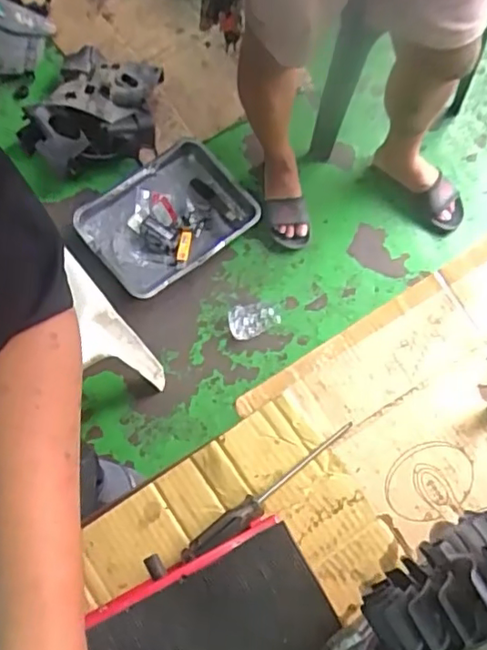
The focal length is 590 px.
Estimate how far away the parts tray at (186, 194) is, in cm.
150.2
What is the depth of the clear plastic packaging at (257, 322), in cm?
144.4
